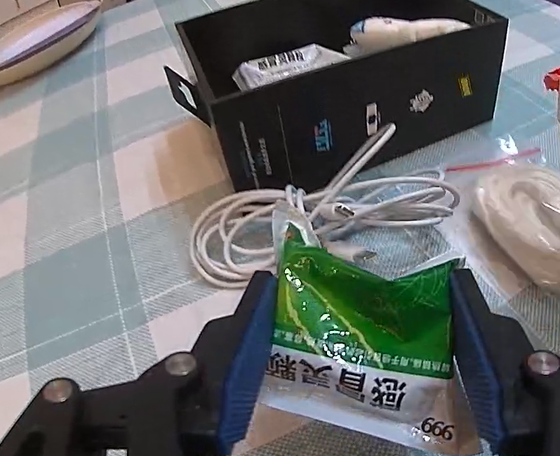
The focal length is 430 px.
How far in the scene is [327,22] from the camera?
28.9cm

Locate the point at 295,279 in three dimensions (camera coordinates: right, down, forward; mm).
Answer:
(4, 14, 120)

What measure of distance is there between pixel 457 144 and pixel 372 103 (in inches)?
2.84

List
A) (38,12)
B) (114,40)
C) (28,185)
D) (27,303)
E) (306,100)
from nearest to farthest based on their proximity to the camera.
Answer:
(306,100) < (27,303) < (28,185) < (114,40) < (38,12)

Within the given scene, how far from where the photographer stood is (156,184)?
0.267m

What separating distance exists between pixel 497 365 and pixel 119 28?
0.548m

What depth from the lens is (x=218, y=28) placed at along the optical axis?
0.875ft

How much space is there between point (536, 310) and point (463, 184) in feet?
0.276

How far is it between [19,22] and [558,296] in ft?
6.642

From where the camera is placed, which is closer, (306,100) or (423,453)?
(423,453)

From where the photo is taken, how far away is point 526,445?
0.063 m

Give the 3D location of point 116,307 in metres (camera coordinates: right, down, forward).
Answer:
(-0.085, 0.042, 0.210)

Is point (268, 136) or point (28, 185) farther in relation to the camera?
point (28, 185)

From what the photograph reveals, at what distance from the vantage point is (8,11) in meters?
1.410

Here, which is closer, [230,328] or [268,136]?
[230,328]

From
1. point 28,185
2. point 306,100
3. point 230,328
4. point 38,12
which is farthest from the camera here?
point 38,12

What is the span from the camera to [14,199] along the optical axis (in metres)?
0.284

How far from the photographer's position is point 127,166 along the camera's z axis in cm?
28.5

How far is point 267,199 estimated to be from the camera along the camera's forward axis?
215 mm

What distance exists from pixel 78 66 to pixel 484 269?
1.465 feet

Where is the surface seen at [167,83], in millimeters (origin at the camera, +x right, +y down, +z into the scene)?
(-102, -121, 353)

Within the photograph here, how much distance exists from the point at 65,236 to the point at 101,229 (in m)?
0.027

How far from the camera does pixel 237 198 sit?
8.69 inches
